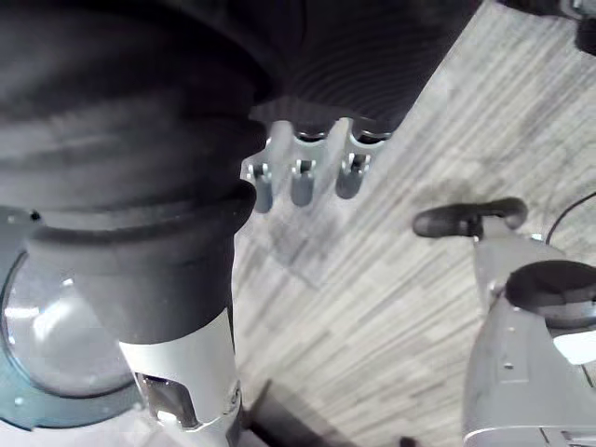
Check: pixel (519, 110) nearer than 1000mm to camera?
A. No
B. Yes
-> B
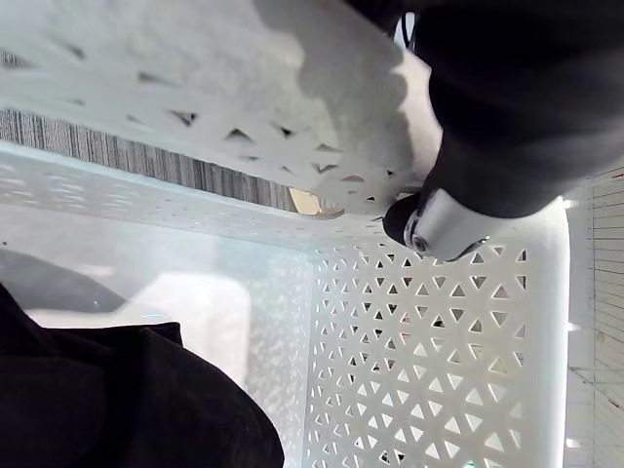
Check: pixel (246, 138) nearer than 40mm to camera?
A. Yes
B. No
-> B
